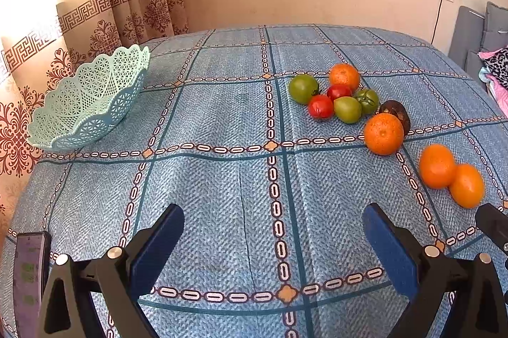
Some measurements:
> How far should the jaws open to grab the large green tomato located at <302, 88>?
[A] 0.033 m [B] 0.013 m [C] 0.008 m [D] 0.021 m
A
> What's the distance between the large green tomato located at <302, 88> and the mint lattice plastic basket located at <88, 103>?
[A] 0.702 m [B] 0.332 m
B
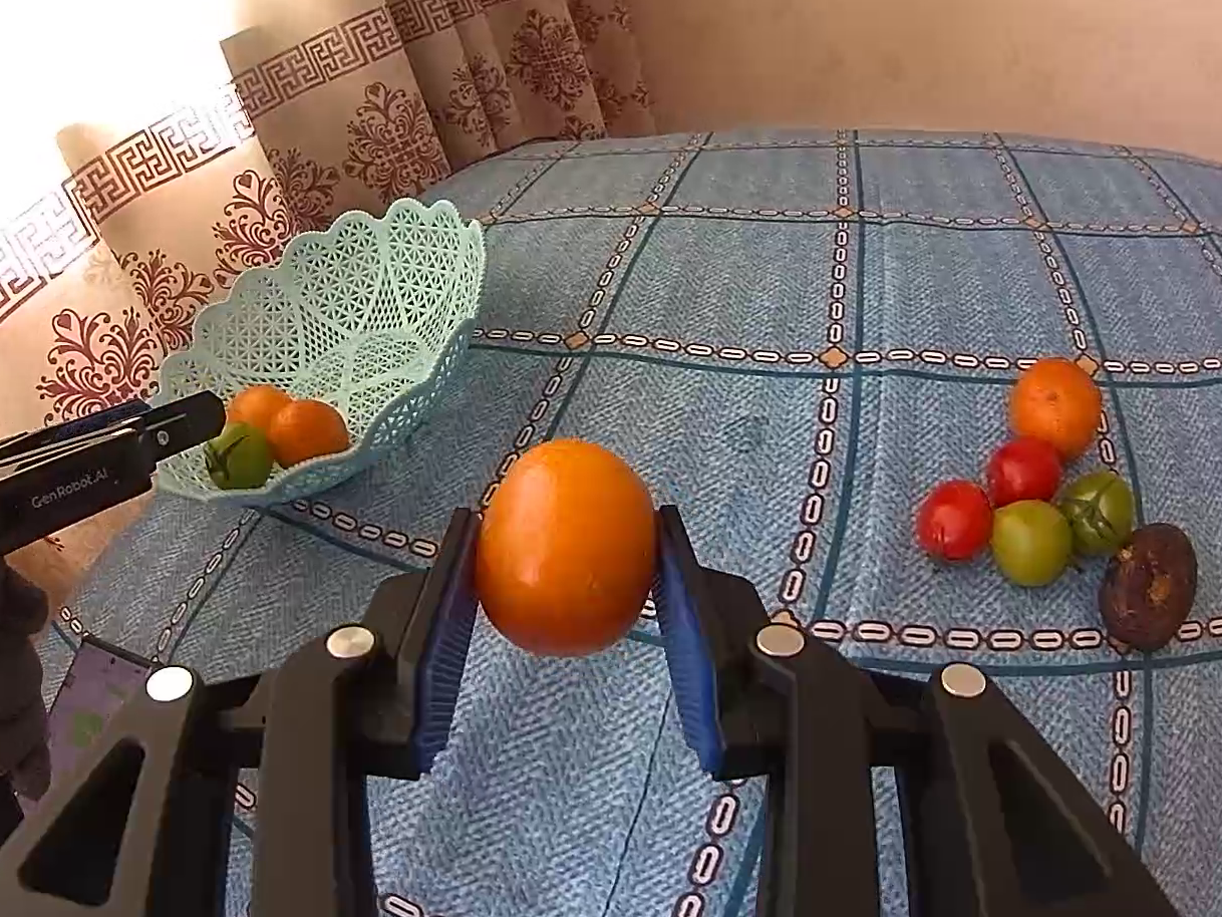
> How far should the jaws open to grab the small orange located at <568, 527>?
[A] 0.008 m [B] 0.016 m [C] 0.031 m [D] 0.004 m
C
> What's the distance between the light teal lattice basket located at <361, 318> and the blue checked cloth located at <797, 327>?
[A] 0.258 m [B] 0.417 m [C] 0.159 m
A
